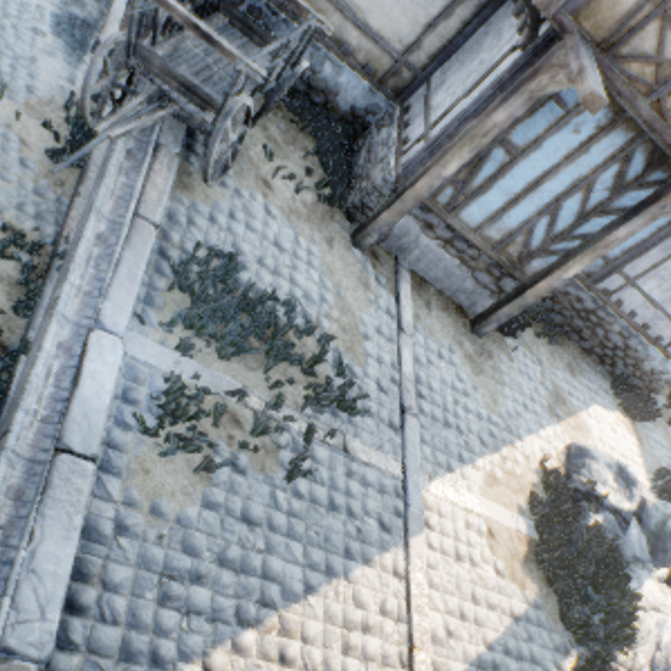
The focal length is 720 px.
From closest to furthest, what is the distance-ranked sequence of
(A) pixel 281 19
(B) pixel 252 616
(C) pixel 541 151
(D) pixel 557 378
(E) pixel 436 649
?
(B) pixel 252 616 → (E) pixel 436 649 → (C) pixel 541 151 → (A) pixel 281 19 → (D) pixel 557 378

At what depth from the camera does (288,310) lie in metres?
8.96

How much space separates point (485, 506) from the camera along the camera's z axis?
962 centimetres

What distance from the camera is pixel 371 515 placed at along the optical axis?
813cm

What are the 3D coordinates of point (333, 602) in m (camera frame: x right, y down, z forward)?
(0.00, 2.72, 7.13)

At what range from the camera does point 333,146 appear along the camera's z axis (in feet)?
37.7

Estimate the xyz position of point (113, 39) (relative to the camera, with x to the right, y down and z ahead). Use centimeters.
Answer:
(-255, -342, 870)

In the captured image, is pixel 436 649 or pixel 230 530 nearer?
pixel 230 530

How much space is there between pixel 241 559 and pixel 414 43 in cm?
833

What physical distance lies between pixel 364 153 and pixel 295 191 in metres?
1.78

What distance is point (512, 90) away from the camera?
356 inches

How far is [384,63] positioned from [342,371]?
549cm

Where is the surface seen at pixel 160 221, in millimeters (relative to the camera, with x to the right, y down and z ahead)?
(-1928, -1254, 8209)

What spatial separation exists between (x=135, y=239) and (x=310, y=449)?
297 cm

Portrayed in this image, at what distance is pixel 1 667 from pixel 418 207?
8.13 metres

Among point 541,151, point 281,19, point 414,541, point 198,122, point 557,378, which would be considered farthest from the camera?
point 557,378

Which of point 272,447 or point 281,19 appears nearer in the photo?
point 272,447

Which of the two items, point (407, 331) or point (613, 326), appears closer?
point (407, 331)

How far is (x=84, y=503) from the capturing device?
19.4ft

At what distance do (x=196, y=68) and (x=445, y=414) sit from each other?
566cm

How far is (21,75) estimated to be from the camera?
1169cm

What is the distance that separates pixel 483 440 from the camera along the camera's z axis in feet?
34.2

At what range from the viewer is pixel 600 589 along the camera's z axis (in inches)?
383
